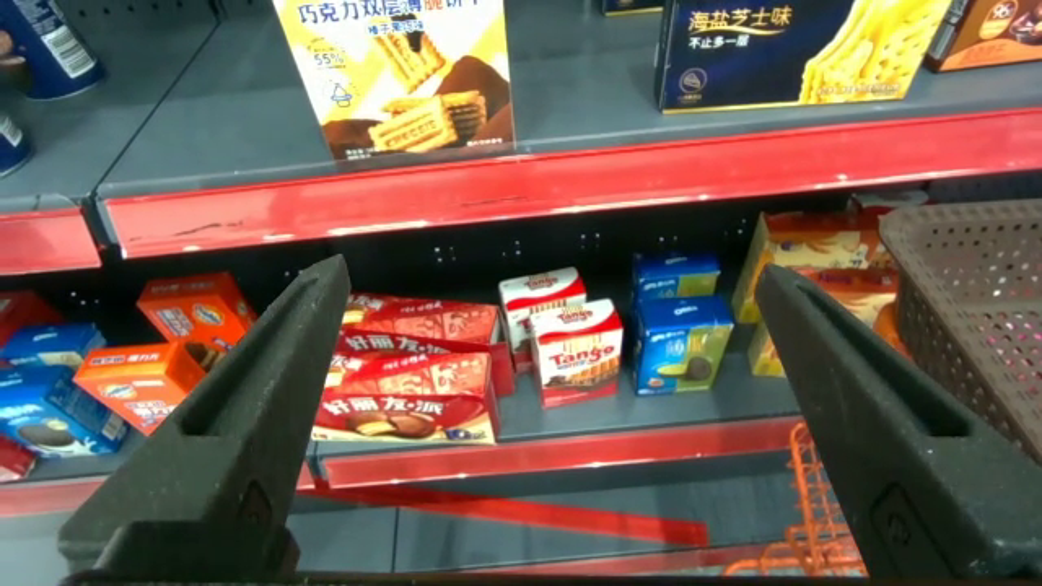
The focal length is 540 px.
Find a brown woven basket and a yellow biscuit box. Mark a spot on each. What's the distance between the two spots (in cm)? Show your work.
Brown woven basket: at (964, 246), depth ≈ 38.1 cm
Yellow biscuit box: at (402, 65), depth ≈ 28.2 cm
Offset in the image plane ≈ 38.8 cm
Depth offset = 38.1 − 28.2 = 9.9 cm
Straight-line distance = √(offset in the image plane² + depth offset²) = √(38.8² + 9.9²) = 40.0 cm
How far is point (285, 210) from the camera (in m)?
0.338
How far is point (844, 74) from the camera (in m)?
0.332
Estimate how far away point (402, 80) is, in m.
0.288
